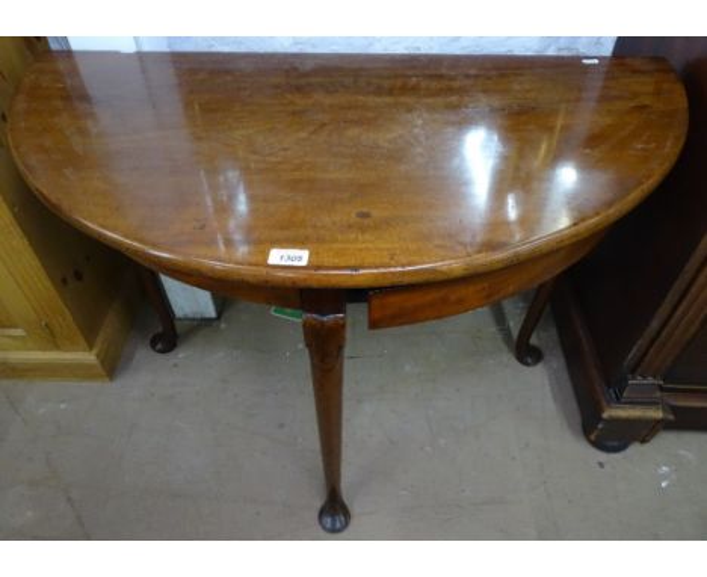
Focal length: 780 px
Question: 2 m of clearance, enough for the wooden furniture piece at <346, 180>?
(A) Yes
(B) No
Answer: (A) Yes

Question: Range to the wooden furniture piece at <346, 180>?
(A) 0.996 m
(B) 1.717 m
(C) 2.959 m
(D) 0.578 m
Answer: (A) 0.996 m

